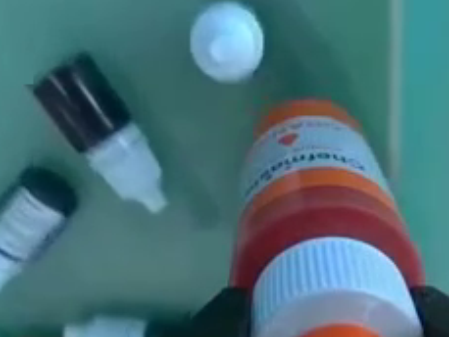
(1) If this photo were printed on clear film and viewed from the front, would the small bottle at <34, 208> be on the right or left of the white cap at <226, 40>?
Solution: Left.
(2) Coming at the white cap at <226, 40> from the side opposite the small bottle at <34, 208>: is that the right or left in the camera image?
Solution: Right.
